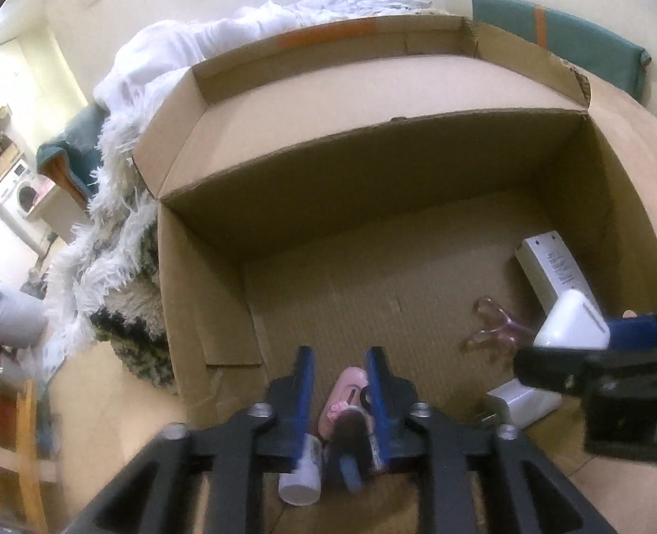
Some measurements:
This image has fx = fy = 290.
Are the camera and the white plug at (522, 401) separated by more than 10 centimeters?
Yes.
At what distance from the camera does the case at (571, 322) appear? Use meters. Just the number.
0.098
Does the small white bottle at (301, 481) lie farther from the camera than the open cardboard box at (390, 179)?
No.
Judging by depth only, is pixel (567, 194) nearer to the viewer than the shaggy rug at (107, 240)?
Yes.
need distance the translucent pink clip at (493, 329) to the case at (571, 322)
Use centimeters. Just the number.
8.8
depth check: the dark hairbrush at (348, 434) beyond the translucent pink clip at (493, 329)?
No.
